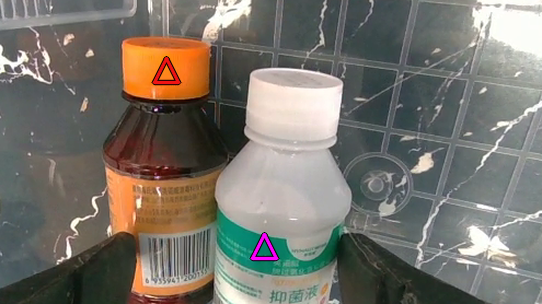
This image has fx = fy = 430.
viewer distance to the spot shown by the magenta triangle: 13.3 cm
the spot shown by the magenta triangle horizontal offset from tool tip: Right: 1.0 cm
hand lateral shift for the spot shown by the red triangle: Left: 2.0 cm
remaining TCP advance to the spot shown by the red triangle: 3.0 cm
